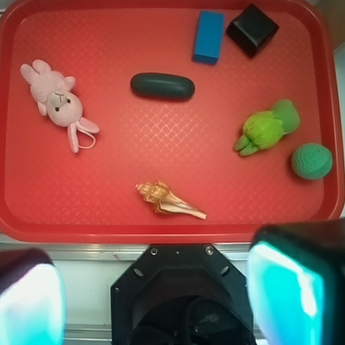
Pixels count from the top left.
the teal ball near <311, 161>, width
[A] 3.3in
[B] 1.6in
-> [B] 1.6in
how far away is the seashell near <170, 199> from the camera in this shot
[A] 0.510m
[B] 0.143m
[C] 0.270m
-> [C] 0.270m
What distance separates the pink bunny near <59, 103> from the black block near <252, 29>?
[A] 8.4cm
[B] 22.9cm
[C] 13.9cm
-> [B] 22.9cm
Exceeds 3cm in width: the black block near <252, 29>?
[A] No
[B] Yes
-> [B] Yes
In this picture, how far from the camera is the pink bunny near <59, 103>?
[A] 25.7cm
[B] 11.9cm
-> [A] 25.7cm
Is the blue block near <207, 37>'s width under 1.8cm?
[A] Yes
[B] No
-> [B] No
